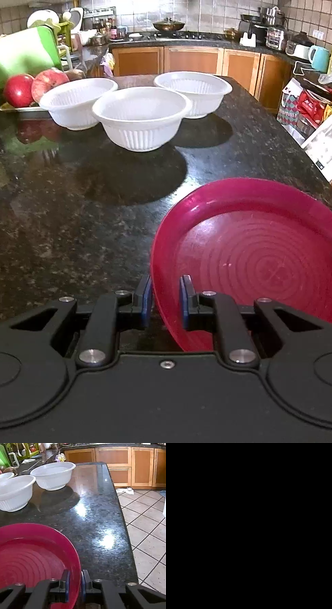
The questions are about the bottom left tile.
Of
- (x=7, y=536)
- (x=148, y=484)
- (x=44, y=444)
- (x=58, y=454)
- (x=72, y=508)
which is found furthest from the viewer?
(x=148, y=484)

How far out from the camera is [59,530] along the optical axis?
0.874ft

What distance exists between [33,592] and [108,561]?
0.464 feet

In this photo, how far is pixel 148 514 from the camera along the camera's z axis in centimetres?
204.5

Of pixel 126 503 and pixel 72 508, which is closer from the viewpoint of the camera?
pixel 72 508

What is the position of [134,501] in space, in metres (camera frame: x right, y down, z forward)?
(0.814, -0.387, 2.350)

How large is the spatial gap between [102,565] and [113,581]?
0.097 ft

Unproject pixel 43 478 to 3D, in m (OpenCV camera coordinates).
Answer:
(-0.098, -0.120, 0.365)

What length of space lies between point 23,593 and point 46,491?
37.2 centimetres

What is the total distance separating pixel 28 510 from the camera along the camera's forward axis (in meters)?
0.342

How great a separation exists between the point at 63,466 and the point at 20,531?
1.007 feet

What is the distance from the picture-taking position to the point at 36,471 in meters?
0.426

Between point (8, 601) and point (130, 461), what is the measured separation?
2698 mm

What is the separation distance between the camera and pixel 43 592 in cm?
7.4

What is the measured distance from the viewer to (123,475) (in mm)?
2542

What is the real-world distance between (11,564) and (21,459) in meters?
1.958

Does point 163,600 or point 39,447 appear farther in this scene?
point 39,447

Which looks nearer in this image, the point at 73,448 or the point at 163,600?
the point at 163,600

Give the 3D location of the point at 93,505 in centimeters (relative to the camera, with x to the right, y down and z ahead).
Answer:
(2.3, -4.4, 32.5)

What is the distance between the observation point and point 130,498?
8.078ft

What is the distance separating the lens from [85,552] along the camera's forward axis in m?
0.218

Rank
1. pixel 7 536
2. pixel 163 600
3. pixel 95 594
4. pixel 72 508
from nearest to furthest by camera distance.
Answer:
pixel 163 600
pixel 95 594
pixel 7 536
pixel 72 508

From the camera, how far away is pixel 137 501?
2.368 m
